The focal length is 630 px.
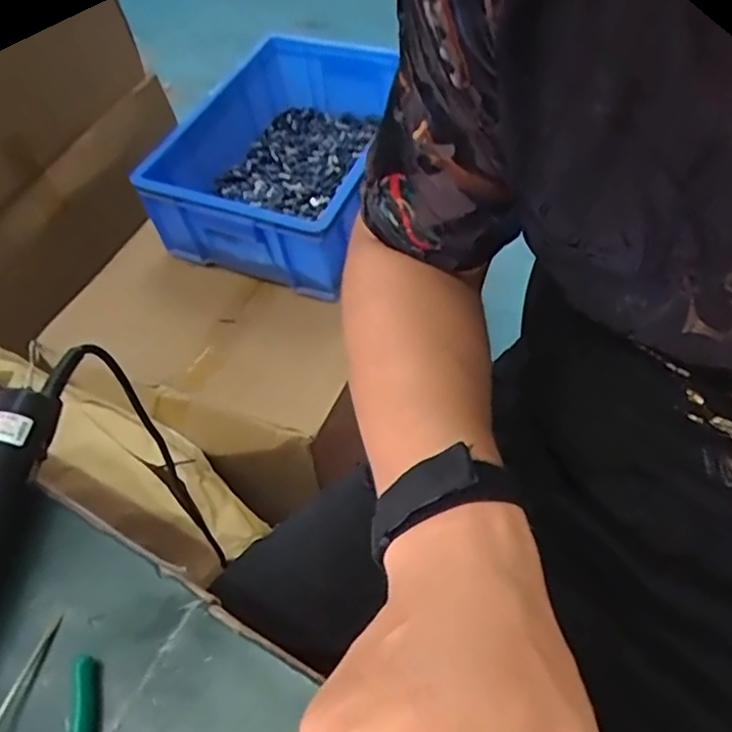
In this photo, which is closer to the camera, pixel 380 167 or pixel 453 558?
pixel 453 558

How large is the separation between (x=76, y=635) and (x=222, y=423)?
0.491 m

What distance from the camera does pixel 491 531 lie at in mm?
245

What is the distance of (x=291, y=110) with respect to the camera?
1133 mm

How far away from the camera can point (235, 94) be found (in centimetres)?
100.2

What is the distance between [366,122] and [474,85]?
0.848 meters

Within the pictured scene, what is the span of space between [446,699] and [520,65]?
0.235 m

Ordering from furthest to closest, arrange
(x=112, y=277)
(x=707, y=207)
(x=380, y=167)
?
(x=112, y=277) > (x=380, y=167) > (x=707, y=207)

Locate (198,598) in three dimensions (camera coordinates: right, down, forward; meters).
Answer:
(-0.083, 0.116, 0.316)

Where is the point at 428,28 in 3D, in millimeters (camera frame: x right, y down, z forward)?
(28, -153, 286)

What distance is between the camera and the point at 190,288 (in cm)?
100.6

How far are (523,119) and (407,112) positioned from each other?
0.257 ft

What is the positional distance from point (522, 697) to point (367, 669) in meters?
0.051

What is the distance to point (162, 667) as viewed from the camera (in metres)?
0.296

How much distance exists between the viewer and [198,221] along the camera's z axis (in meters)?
0.867

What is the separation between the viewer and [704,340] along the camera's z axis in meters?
0.284

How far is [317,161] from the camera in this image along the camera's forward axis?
0.999m

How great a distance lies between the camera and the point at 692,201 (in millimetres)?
238

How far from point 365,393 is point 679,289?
0.516ft

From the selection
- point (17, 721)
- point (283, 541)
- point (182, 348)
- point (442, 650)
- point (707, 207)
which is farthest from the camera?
point (182, 348)

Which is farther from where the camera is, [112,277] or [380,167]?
[112,277]

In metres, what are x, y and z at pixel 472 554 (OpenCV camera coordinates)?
(0.040, 0.070, 0.236)

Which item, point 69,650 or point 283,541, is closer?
point 69,650
